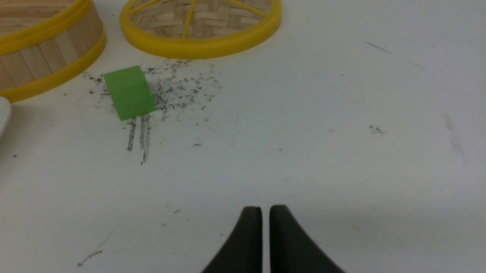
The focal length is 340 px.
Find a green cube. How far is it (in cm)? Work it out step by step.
Position in the image: (127, 84)
Edges: (121, 69), (139, 115)
Size in pixels = √((139 − 121)² + (115 − 69)²) = 49 px
Real size ≈ 4.6 cm
Depth = focal length × real size ÷ size in pixels = 340 × 4.6 ÷ 49 = 31.9 cm
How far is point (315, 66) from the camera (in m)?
0.391
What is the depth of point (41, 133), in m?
0.323
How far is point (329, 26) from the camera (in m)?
0.459
